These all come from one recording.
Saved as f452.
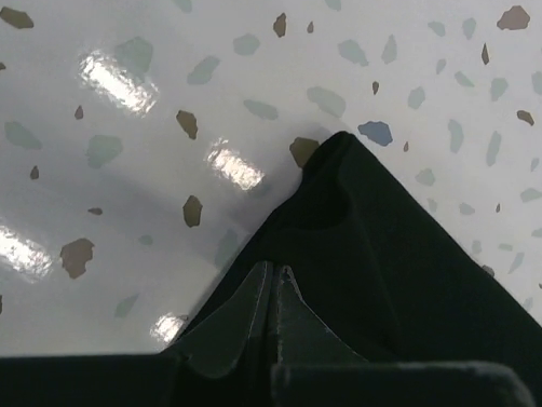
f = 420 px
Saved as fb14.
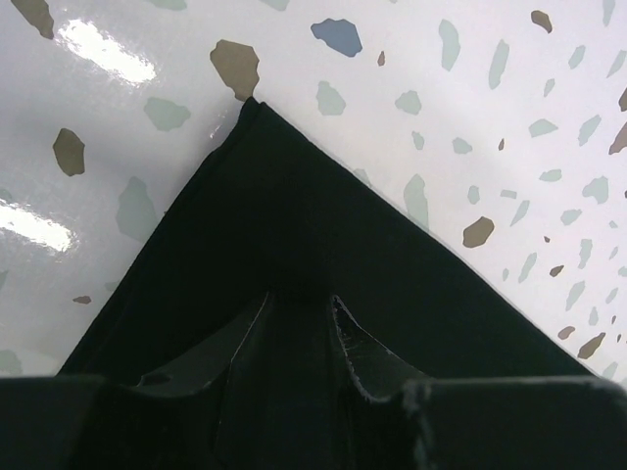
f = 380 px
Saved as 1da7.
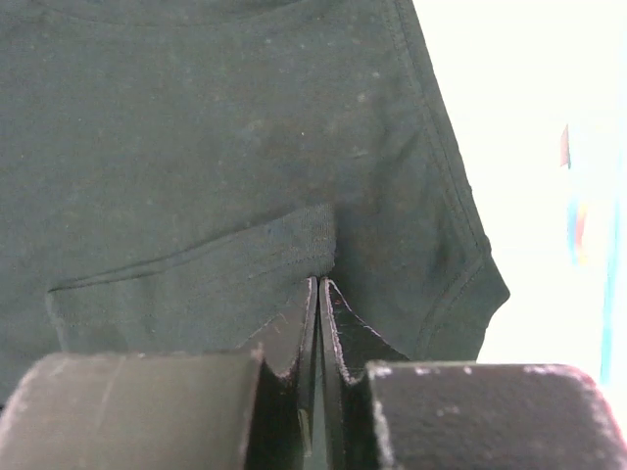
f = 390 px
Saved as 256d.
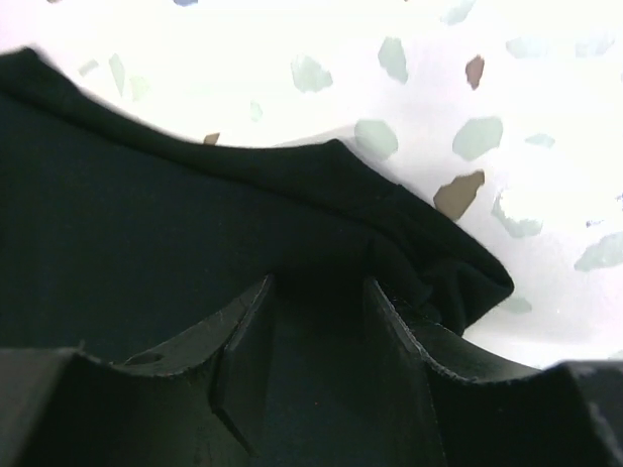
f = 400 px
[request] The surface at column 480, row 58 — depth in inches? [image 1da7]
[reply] ~7.0 inches
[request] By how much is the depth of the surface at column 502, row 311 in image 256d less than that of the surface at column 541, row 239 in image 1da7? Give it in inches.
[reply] 1.9 inches
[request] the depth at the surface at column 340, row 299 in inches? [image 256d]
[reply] ~6.0 inches
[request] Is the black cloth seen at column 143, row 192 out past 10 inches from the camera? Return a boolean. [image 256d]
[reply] False
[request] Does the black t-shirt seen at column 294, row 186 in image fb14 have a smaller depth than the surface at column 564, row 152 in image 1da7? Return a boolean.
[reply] True
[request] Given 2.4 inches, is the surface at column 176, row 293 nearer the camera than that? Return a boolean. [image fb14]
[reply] False
